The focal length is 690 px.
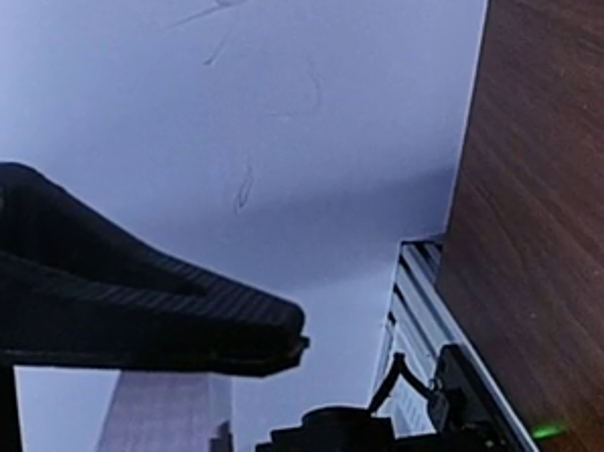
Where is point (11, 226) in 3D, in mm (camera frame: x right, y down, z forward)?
(-56, 0, 125)

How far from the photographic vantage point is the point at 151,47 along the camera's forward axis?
0.463m

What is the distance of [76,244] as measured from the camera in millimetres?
128

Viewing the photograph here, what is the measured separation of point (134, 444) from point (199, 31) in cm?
42.5

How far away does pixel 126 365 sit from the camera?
0.304ft

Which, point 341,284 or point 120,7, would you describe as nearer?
point 120,7

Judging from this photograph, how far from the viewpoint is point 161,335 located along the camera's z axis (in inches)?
3.68

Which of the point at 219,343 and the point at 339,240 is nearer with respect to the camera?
the point at 219,343

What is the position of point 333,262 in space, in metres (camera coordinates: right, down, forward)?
(0.027, 0.031, 0.582)

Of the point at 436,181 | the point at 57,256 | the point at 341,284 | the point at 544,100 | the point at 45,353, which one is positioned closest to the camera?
the point at 45,353

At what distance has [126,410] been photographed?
8.1 cm

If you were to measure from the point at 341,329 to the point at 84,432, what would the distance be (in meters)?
0.266

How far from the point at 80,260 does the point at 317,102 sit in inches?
15.43

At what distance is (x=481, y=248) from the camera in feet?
1.480

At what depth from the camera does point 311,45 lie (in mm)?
480

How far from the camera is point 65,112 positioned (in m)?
0.476

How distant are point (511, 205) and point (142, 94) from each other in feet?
0.870

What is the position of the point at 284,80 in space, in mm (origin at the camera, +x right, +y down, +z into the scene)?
(-13, -106, 491)

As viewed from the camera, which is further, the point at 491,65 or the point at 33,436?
the point at 33,436

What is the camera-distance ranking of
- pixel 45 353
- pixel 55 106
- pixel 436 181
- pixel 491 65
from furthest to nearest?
pixel 436 181
pixel 55 106
pixel 491 65
pixel 45 353

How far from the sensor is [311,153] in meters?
0.525

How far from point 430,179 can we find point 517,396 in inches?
8.29

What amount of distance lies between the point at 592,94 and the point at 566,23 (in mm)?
47
